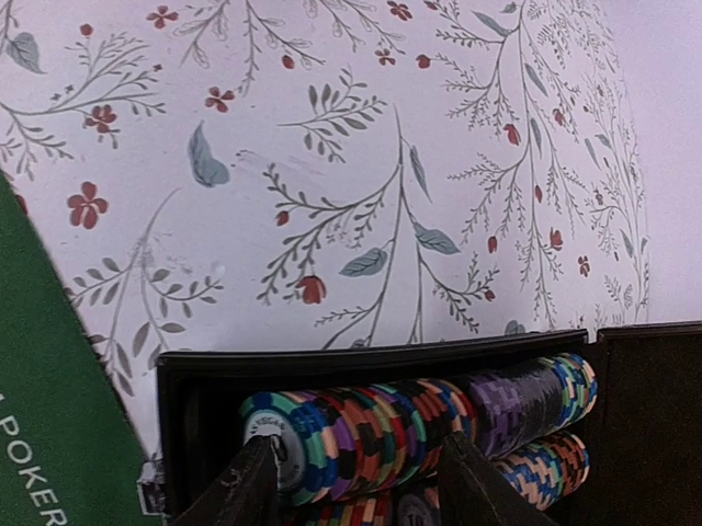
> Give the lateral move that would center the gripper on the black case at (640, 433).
15.8 centimeters to the right
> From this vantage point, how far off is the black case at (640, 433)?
14.9 centimeters
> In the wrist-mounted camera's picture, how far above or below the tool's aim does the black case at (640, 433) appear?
6.3 centimeters down
